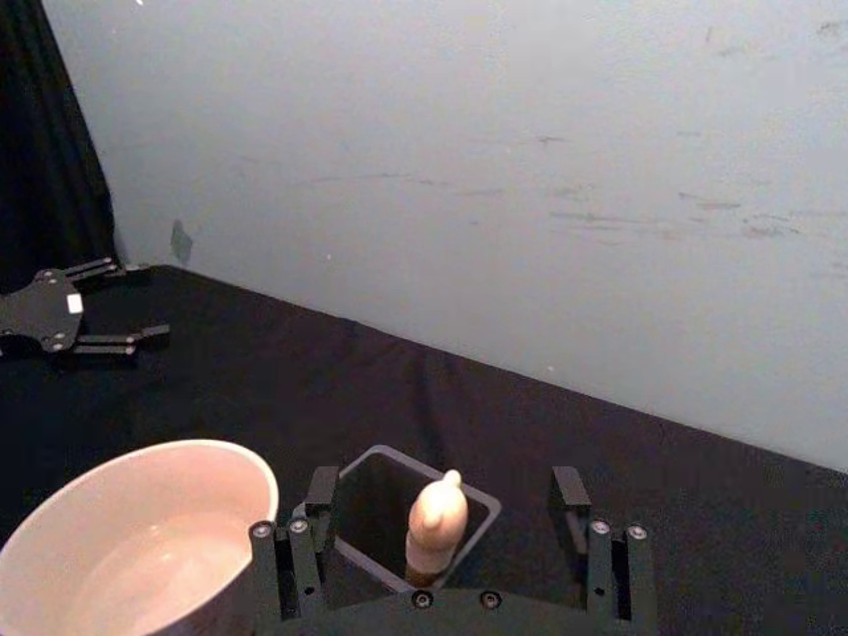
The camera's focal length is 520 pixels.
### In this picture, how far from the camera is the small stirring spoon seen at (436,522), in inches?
5.8 in

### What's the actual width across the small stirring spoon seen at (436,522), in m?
0.017 m

